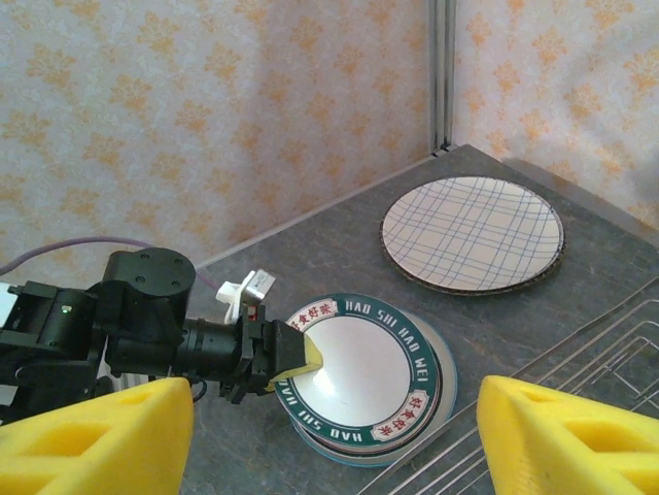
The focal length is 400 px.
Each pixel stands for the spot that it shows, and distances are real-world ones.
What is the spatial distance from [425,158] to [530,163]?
0.814 feet

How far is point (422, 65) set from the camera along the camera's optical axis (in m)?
0.776

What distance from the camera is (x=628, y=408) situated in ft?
1.376

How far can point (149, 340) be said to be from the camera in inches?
13.33

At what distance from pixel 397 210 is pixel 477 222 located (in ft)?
0.415

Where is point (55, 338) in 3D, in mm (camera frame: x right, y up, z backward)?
(-217, -74, -311)

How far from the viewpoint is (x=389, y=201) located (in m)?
0.742

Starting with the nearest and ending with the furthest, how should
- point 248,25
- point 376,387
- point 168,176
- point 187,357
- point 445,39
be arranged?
1. point 187,357
2. point 376,387
3. point 248,25
4. point 168,176
5. point 445,39

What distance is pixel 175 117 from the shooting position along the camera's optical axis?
2.047 ft

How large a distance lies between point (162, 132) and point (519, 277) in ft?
1.860

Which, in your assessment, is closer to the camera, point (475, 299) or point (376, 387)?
point (376, 387)

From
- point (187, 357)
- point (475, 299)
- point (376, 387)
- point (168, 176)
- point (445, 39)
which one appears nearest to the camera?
point (187, 357)

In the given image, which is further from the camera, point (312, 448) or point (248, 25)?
point (248, 25)

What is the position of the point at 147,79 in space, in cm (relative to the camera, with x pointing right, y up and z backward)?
(-27.0, 23.8, -57.9)

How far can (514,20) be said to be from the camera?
2.019ft

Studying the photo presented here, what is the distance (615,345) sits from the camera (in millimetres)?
470

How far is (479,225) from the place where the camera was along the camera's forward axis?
0.618m

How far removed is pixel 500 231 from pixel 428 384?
28.3cm

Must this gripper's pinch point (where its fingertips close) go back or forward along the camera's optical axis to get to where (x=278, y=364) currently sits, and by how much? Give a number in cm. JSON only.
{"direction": "forward", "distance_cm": 29.4}

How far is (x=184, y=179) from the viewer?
68.8 centimetres

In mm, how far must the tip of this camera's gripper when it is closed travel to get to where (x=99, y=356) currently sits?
320

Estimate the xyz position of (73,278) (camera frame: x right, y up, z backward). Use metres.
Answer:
(-0.453, -0.061, -0.695)

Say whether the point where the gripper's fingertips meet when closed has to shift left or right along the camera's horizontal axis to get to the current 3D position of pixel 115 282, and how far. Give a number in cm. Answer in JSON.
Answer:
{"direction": "left", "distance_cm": 16.6}

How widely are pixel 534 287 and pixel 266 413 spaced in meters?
0.393

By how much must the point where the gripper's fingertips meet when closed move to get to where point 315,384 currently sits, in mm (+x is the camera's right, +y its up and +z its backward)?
(-19, -110, -325)

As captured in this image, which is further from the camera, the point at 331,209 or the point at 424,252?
the point at 331,209

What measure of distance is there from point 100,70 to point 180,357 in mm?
429
